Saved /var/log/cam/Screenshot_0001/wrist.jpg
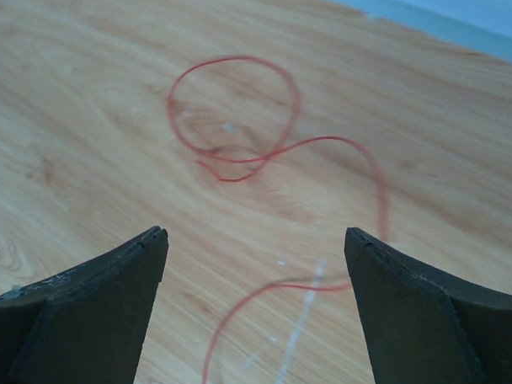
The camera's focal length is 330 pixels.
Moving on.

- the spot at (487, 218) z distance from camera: 21.2 centimetres
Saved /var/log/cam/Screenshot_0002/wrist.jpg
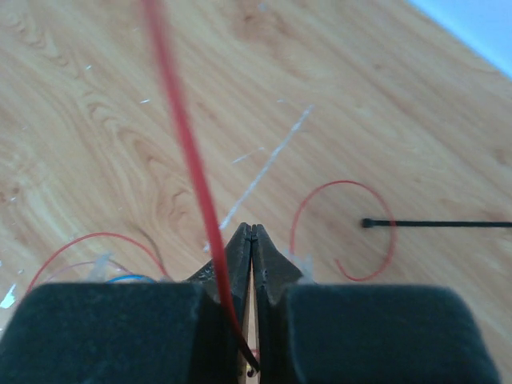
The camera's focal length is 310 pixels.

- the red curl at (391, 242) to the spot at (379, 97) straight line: 14.3 centimetres
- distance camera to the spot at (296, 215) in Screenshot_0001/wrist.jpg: 23.9 centimetres
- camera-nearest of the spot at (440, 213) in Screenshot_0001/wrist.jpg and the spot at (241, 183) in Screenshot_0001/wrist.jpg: the spot at (440, 213) in Screenshot_0001/wrist.jpg
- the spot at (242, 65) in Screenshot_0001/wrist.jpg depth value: 26.9 centimetres
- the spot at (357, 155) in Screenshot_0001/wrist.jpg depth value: 23.7 centimetres
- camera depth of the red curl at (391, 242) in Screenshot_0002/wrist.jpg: 27.0 centimetres
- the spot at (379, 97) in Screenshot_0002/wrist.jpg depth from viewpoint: 31.0 centimetres
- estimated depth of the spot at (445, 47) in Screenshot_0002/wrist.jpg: 33.6 centimetres
